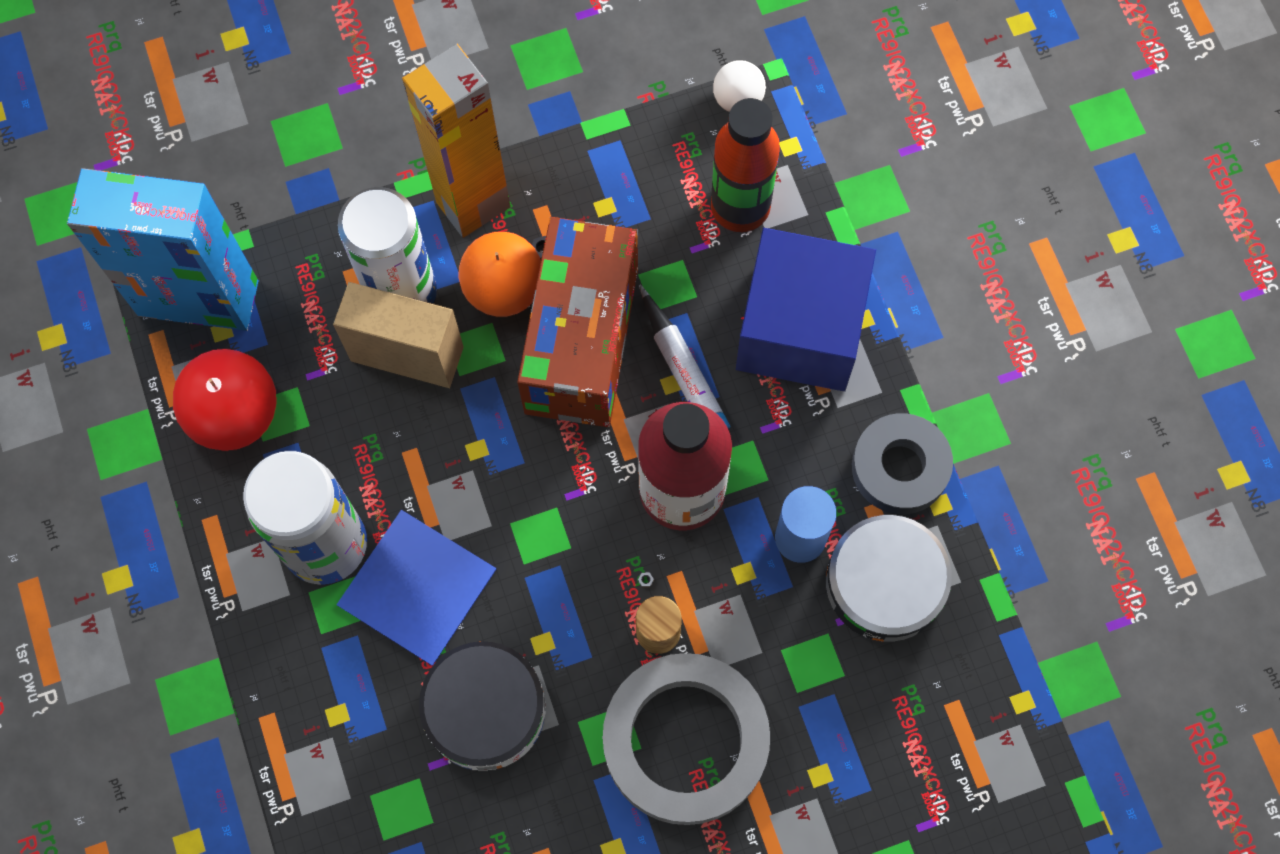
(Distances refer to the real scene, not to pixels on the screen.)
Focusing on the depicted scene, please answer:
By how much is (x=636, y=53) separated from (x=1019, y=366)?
2.093ft

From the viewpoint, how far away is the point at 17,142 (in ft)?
7.465

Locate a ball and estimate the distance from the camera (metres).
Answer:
[738, 84], 1.341 metres

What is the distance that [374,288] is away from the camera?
4.127ft

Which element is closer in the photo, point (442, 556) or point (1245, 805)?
point (442, 556)

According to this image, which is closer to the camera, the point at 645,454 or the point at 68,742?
the point at 645,454

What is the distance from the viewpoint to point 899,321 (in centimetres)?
219.4

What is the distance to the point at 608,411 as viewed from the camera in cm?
126.4

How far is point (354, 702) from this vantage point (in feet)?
4.075

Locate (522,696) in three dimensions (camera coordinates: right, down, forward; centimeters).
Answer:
(-8.0, 18.3, 120.7)

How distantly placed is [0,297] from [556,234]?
1199mm

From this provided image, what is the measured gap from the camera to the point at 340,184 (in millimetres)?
2255

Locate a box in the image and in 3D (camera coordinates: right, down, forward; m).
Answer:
(399, 334), at (-0.168, -0.065, 1.240)

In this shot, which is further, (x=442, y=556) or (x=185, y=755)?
(x=185, y=755)

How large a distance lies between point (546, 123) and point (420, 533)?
110.6 cm

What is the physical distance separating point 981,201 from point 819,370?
1.041 metres

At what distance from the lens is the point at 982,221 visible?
2.234 meters

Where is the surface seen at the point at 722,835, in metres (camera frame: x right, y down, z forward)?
(0.056, 0.279, 1.213)

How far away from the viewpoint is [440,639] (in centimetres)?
125.3
